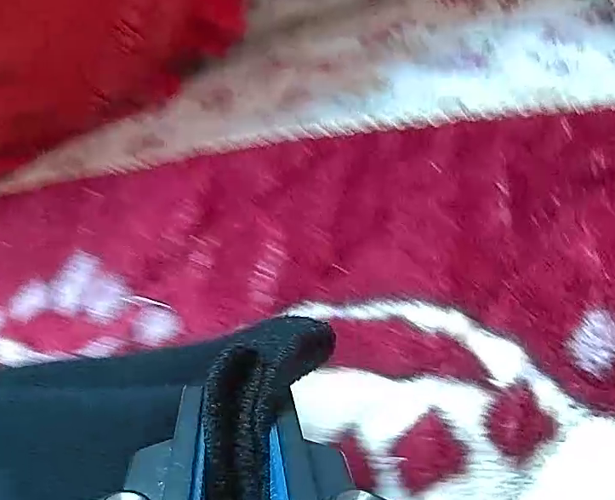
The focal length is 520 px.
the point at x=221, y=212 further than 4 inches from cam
Yes

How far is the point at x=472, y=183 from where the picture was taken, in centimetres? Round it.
Its depth is about 18 centimetres.

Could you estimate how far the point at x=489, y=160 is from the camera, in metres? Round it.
0.19 metres from the camera.

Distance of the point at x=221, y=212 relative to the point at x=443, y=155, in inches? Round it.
Close to 4 inches.

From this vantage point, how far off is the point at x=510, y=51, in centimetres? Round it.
27 centimetres, roughly.

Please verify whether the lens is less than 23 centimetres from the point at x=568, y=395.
Yes

